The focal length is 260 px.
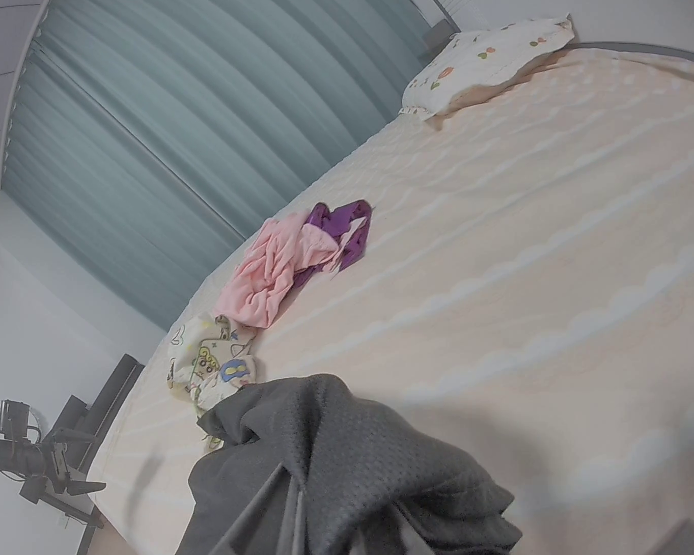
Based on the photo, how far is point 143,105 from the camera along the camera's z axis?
1.241m

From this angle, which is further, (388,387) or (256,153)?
(256,153)

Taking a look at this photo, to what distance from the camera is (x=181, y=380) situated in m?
0.298

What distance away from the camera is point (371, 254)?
34.8 cm

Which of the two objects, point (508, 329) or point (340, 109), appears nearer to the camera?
point (508, 329)

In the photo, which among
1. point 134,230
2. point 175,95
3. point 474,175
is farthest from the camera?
point 134,230

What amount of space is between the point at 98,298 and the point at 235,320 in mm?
2751

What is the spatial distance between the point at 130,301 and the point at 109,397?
100.1cm

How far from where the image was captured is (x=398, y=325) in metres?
0.224

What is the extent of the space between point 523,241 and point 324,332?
213 millimetres

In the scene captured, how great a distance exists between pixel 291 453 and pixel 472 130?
0.543m

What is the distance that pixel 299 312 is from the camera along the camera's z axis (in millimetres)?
365

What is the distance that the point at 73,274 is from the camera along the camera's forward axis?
1.792 metres

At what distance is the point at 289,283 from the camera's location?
41.1 cm

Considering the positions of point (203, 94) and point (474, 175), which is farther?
point (203, 94)

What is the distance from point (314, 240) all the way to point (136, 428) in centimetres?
72.3

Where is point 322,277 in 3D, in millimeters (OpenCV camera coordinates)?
(-37, 0, 400)

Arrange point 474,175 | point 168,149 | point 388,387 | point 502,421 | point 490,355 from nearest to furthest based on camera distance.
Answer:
point 502,421 → point 490,355 → point 388,387 → point 474,175 → point 168,149

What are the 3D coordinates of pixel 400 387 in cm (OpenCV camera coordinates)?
(4.0, 7.7, 17.7)

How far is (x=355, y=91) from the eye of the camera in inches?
51.46

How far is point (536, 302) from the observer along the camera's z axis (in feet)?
0.514

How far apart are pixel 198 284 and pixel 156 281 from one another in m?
0.451

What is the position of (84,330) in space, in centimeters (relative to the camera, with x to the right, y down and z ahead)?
(-253.1, 40.8, 177.9)
